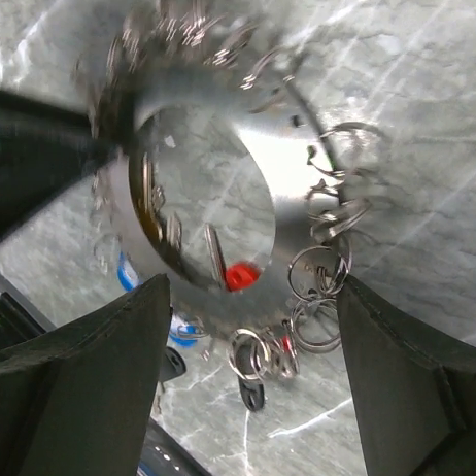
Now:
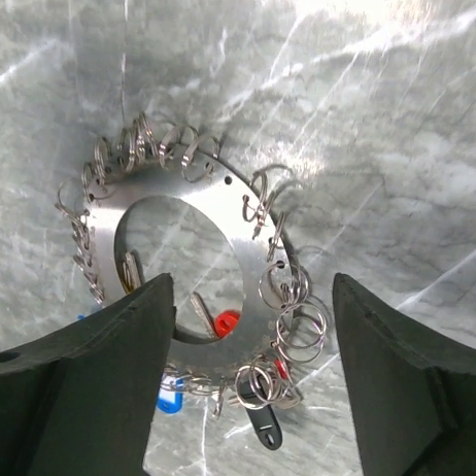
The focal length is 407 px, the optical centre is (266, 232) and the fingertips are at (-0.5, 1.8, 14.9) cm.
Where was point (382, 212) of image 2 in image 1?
out of view
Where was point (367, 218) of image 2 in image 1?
[467, 204]
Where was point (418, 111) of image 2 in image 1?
out of view
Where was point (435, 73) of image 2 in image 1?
out of view
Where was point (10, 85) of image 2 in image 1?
[43, 35]
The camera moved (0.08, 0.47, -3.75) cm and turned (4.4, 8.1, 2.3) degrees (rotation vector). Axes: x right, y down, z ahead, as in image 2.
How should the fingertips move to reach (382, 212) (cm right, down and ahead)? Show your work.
Match in image 1: out of view, so can't triangulate
Depth ≈ 15.9 cm
Right of the camera = (x - centre x) * depth / focal length = (382 - 266) * 15.9 / 407 = 4.5 cm
Down from the camera = (y - centre y) * depth / focal length = (212 - 232) * 15.9 / 407 = -0.8 cm
Offset = (right, down, depth) - fingertips = (4.5, -0.8, 15.9) - (-0.5, 1.8, 14.9) = (5.0, -2.6, 1.0) cm
Between the fingers? no
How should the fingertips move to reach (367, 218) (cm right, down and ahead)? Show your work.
Match in image 1: (467, 204)
Lens distortion: small
Without the rotation = (467, 204) rotated by (-4.4, -8.1, -2.3) degrees = (399, 230)
Disparity in x = 399 - 367 = 32 px
Pixels from centre = 399 - 266 = 133 px
Depth = (focal length * move right - pixels from centre * move ahead) / disparity = (407 * 0.08 - 133 * (-3.75)) / 32 = (32.56 - (-498.75)) / 32 = 531.31 / 32 = 16.6 cm
Right of the camera = (x - centre x) * depth / focal length = (367 - 266) * 16.6 / 407 = 4.1 cm
Down from the camera = (y - centre y) * depth / focal length = (218 - 232) * 16.6 / 407 = -0.6 cm
Offset = (right, down, depth) - fingertips = (4.1, -0.6, 16.6) - (-0.5, 1.8, 14.9) = (4.6, -2.4, 1.7) cm
Between the fingers? no
